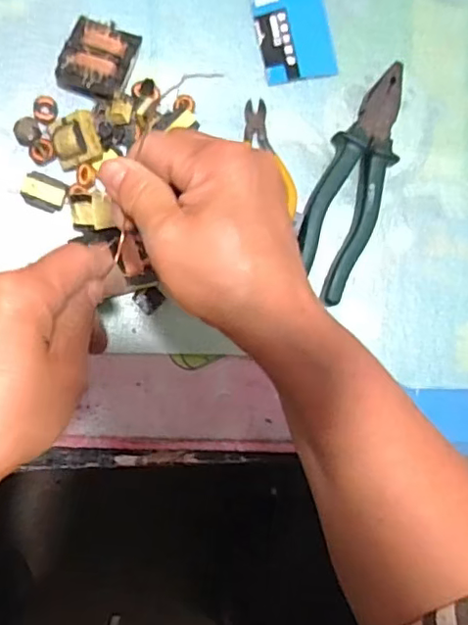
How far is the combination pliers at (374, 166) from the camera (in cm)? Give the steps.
Edge pixels: (402, 80), (321, 294)
True size across the view ≈ 18.1 cm
Size in the image = √((402 - 321)² + (294 - 80)²) = 229 px
Focal length ≈ 590 px
Depth = focal length × true size / size in the image = 590 × 18.1 / 229 = 46.6 cm
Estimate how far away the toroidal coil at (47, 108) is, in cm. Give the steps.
Edge pixels: (45, 95), (45, 125)
True size across the view ≈ 2.3 cm
Size in the image = 125 - 95 = 30 px
Depth = focal length × true size / size in the image = 590 × 2.3 / 30 = 45.2 cm
